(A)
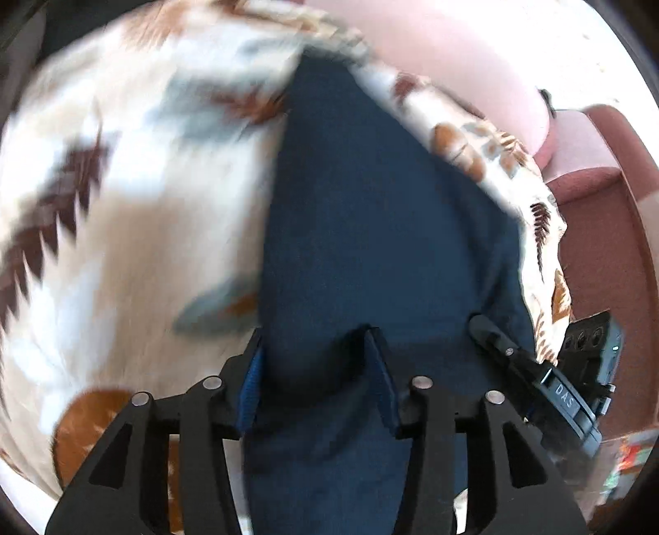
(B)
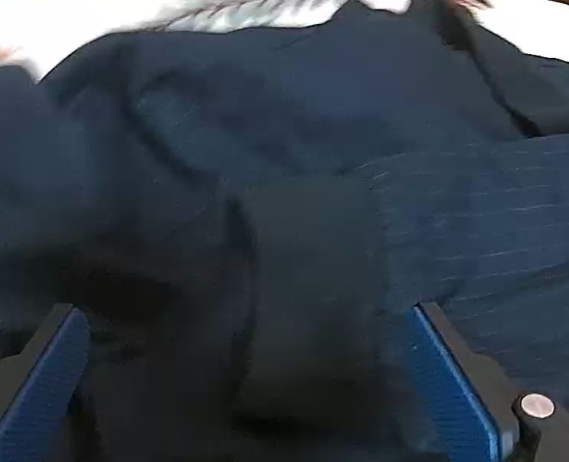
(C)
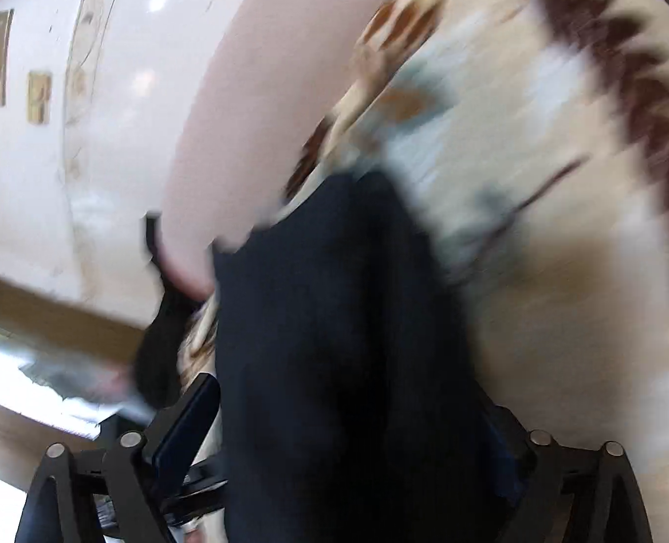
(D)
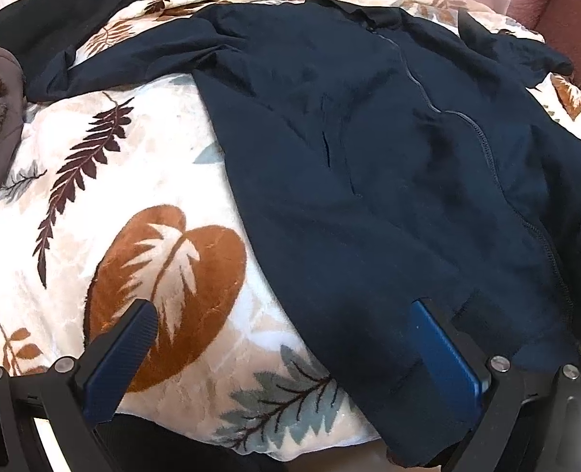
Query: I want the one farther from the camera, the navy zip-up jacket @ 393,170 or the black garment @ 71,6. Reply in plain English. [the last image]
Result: Of the navy zip-up jacket @ 393,170 and the black garment @ 71,6, the one with the larger depth is the black garment.
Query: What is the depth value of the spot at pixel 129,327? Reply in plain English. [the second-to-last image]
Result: Relative to the camera, the spot at pixel 129,327 sits at a depth of 101.8 centimetres.
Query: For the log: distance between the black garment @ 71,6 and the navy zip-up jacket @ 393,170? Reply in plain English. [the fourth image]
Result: Measured in 3D, the distance from the black garment @ 71,6 to the navy zip-up jacket @ 393,170 is 63.1 centimetres.
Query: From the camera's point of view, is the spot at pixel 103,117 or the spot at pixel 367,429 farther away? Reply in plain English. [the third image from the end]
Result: Between the spot at pixel 103,117 and the spot at pixel 367,429, the one that lies farther from the camera is the spot at pixel 103,117.
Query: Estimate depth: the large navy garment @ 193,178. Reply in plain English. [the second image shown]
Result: Looking through the camera, the large navy garment @ 193,178 is about 18.6 centimetres away.
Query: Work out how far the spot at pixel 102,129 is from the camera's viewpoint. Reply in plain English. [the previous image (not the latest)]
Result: In camera coordinates, the spot at pixel 102,129 has a depth of 48.9 centimetres.
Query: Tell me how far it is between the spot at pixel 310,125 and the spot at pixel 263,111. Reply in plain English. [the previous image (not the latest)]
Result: The spot at pixel 310,125 and the spot at pixel 263,111 are 6.3 centimetres apart.
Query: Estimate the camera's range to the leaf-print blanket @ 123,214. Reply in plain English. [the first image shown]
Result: The leaf-print blanket @ 123,214 has a depth from the camera of 12.2 centimetres.
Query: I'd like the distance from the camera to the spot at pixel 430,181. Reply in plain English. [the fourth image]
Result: Measured from the camera, the spot at pixel 430,181 is 20.7 centimetres away.
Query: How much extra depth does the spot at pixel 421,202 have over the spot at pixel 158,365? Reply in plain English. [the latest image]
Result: Relative to the spot at pixel 158,365, the spot at pixel 421,202 is further back by 3.4 centimetres.
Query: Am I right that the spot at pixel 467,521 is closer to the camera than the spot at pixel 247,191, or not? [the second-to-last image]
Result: Yes
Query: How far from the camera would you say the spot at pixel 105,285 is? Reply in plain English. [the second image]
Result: The distance from the camera to the spot at pixel 105,285 is 15.9 centimetres.
